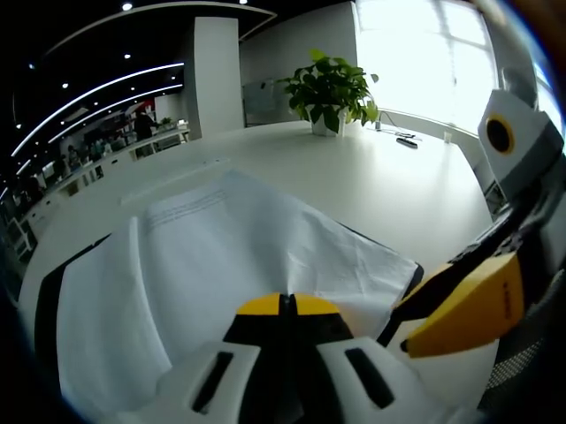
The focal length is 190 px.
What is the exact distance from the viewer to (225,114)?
2.436 metres

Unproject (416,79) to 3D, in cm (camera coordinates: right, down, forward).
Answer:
(142.9, -145.5, 124.6)

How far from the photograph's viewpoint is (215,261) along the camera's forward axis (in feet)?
0.487

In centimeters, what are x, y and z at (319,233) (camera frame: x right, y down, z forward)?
(3.2, 2.0, 17.2)

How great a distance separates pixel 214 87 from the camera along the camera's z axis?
2.112 meters

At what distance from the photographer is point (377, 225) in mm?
196

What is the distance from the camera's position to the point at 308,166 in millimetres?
369

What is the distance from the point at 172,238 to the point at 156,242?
21 mm

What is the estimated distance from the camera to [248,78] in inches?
117.17

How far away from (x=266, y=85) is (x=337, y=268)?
3365 millimetres

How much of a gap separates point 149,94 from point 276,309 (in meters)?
7.078

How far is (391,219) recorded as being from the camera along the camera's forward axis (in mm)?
203

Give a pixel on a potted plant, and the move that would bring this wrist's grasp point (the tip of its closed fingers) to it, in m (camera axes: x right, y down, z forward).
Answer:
[332,88], offset (0.156, -0.479, 0.404)

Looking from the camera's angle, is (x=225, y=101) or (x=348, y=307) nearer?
(x=348, y=307)

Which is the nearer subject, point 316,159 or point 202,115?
point 316,159

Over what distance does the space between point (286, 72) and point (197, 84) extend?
1412 millimetres

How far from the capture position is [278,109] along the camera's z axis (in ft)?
9.098

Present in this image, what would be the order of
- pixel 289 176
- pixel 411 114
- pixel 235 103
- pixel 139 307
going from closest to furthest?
pixel 139 307 < pixel 289 176 < pixel 411 114 < pixel 235 103
